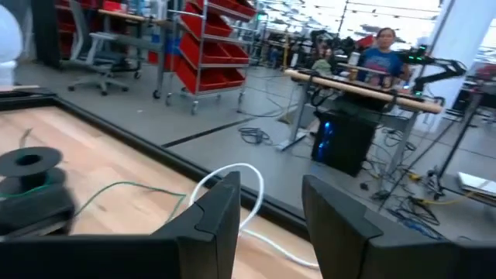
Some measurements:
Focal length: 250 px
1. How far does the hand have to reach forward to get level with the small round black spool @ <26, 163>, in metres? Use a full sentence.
Moving straight along its axis, the tool tip reaches the level of the small round black spool @ <26, 163> after 0.188 m.
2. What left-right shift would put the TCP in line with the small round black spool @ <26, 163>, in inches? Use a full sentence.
Lining my fingers up with the small round black spool @ <26, 163> takes a sideways move of 11.6 in to the left.
